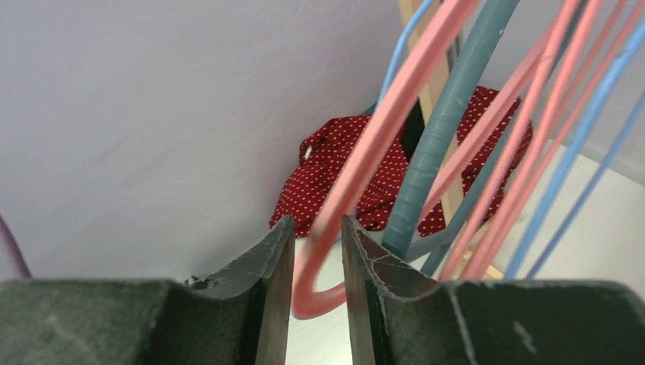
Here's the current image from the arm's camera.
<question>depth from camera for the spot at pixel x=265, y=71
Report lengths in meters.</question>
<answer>About 0.522 meters.</answer>
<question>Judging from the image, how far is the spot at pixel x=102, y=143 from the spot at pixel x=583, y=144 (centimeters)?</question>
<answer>About 75.4 centimeters.</answer>
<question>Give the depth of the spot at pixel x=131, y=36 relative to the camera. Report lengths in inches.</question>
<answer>About 16.1 inches.</answer>
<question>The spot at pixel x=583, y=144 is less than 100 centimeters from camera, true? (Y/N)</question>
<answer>Y.</answer>
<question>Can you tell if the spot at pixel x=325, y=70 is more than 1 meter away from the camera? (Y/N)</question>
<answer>N.</answer>
